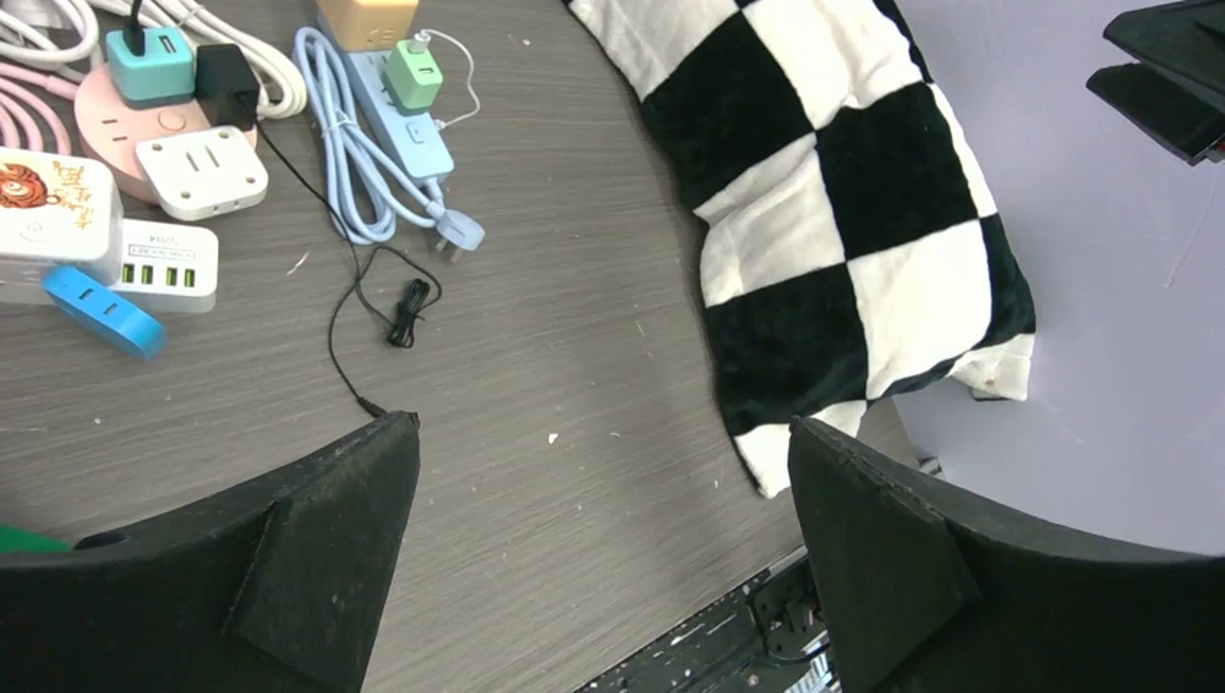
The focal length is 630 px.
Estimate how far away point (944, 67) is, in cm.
74.6
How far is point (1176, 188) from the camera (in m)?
0.61
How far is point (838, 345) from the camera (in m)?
0.61
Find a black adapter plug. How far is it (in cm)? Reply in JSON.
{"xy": [227, 85], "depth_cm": 39.5}
